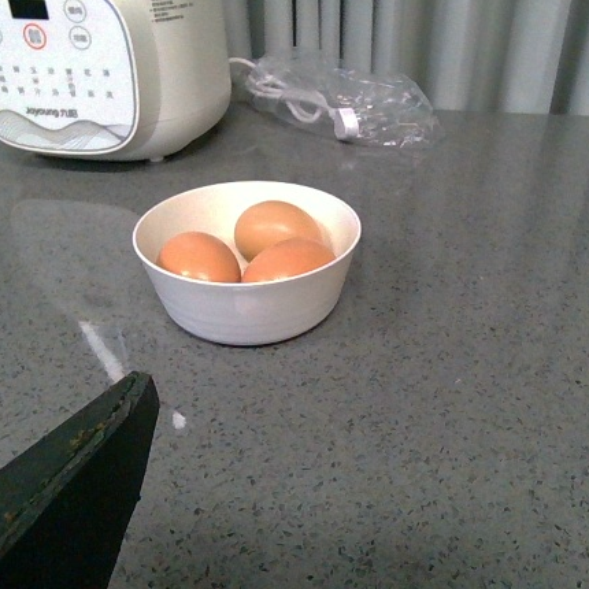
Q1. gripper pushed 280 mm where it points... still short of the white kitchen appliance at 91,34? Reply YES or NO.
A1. YES.

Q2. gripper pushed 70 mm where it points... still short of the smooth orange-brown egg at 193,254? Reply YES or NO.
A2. YES.

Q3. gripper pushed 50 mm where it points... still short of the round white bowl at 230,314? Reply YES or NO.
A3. YES.

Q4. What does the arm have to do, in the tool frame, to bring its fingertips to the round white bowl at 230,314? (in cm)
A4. Move 5.2 cm left, 7.6 cm down and 13.2 cm forward.

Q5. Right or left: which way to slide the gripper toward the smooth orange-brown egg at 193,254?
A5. Left!

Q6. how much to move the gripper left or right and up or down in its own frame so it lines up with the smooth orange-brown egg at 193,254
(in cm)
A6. Shift 7.3 cm left and 6.0 cm down.

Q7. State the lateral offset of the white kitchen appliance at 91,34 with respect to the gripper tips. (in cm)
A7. About 18.4 cm left, I think.

